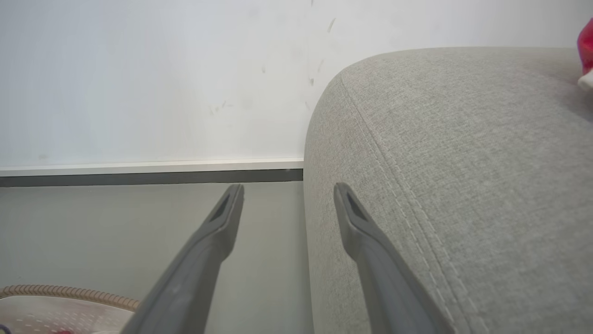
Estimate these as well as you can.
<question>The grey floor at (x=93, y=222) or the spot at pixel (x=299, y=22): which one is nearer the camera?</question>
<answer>The spot at pixel (x=299, y=22).</answer>
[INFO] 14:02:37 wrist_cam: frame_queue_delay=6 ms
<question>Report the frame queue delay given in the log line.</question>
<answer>6 ms</answer>
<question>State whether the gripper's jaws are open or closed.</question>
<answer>The gripper's jaws are open, with a clear gap between them.</answer>
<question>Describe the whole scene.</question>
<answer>Two dark grey gripper fingers point forward beside a rounded piece covered in light grey fabric, which fills much of the right side. Behind it are a scuffed white wall with a dark strip at its base and a plain grey floor. Part of a round item with a tan, braided-looking rim shows at the bottom left, and a bit of something red and white shows at the right edge.</answer>
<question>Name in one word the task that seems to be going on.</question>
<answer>Unclear</answer>
